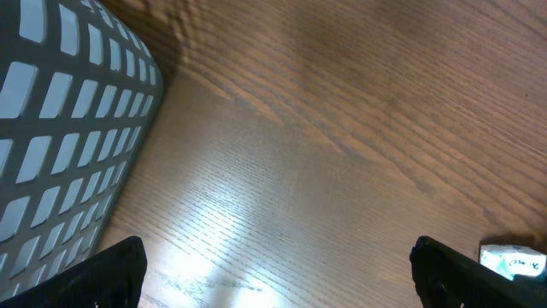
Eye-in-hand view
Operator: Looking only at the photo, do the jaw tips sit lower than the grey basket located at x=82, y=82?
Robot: yes
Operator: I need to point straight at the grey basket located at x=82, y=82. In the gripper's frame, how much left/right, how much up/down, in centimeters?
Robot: left: 10.7 centimeters / up: 4.1 centimeters
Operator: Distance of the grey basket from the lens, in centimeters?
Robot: about 15.3 centimeters
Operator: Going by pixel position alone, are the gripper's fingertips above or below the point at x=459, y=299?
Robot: above
